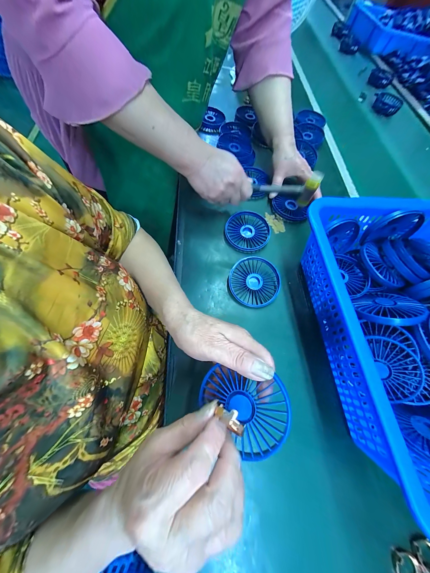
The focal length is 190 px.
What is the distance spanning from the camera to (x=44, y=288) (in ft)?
0.51

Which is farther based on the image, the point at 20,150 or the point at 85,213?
the point at 85,213

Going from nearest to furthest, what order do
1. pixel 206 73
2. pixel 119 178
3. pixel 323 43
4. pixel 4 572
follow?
pixel 4 572 → pixel 206 73 → pixel 119 178 → pixel 323 43

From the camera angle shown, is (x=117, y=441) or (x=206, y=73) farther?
(x=206, y=73)

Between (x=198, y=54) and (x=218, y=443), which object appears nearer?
(x=218, y=443)

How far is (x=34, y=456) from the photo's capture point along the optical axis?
0.15 metres

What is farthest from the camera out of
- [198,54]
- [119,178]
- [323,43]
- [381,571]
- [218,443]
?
[323,43]

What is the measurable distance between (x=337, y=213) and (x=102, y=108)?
36.9cm

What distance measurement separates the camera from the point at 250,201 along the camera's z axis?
17.36 inches

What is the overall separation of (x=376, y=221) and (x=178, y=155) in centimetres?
34.2

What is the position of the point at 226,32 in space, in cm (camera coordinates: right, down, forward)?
(1.9, -42.6, 32.6)

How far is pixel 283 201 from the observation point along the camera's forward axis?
1.443 ft

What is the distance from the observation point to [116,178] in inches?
17.97

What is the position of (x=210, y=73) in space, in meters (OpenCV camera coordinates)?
(-0.008, -0.382, 0.348)

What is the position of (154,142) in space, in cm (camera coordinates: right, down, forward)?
(-9.2, -21.7, 29.3)

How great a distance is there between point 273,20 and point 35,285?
70.0cm

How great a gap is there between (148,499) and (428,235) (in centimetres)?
54.0

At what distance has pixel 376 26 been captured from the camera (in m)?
1.25

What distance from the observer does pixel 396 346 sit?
26.5cm

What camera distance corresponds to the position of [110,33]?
219 mm

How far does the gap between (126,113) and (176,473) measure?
1.255 feet

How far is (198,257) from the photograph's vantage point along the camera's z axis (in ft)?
1.22

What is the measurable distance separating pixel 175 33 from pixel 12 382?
1.482 ft
